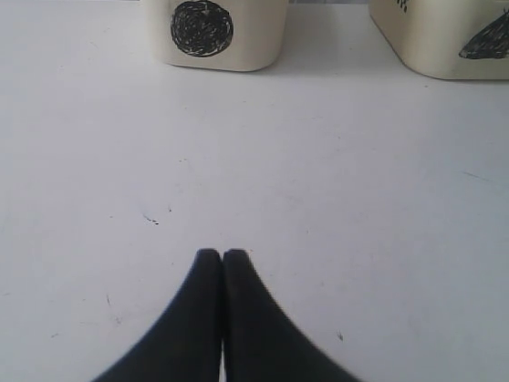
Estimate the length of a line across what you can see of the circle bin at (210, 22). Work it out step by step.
Physical size ≈ 14.7 cm
Edges: (146, 17), (285, 17)
Size in pixels = 285 - 146 = 139 px
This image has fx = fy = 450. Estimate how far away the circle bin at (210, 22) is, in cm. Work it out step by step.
Depth = focal length · physical size / size in pixels = 450 · 14.7 / 139 = 47.6 cm
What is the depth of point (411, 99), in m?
0.469
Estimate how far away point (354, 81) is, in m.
0.498
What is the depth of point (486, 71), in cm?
48.4
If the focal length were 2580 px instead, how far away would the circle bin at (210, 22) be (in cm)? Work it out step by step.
Depth = focal length · physical size / size in pixels = 2580 · 14.7 / 139 = 272.8 cm
